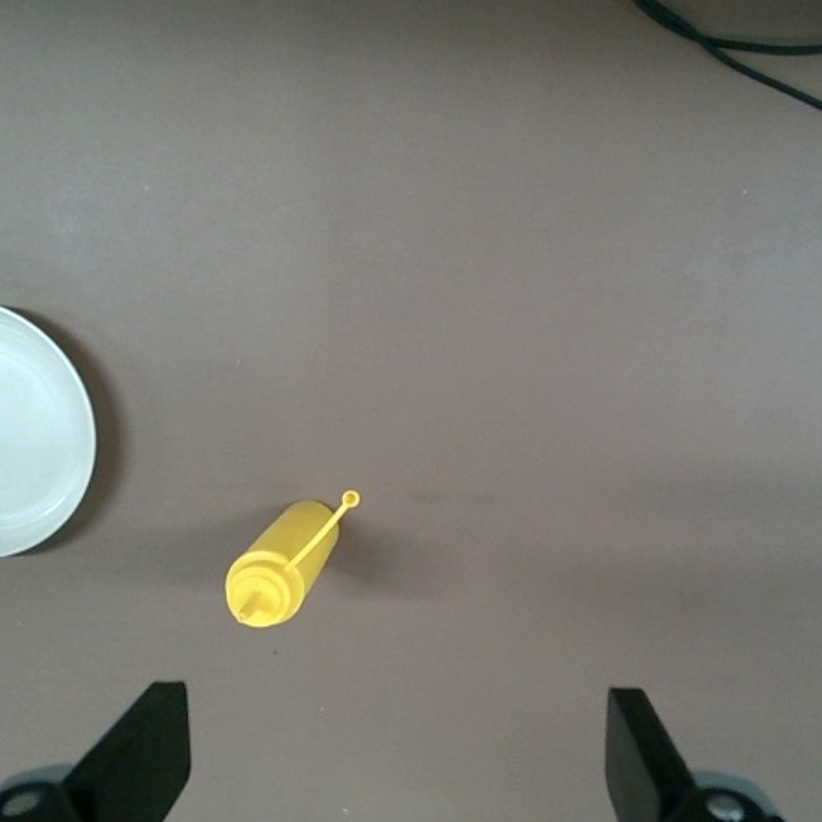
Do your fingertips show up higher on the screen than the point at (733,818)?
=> Yes.
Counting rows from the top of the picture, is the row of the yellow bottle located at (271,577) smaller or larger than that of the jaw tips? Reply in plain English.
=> The row number is smaller for the yellow bottle located at (271,577).
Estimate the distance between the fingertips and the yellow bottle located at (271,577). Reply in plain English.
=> Straight-line range from the fingertips to the yellow bottle located at (271,577): 276 mm.
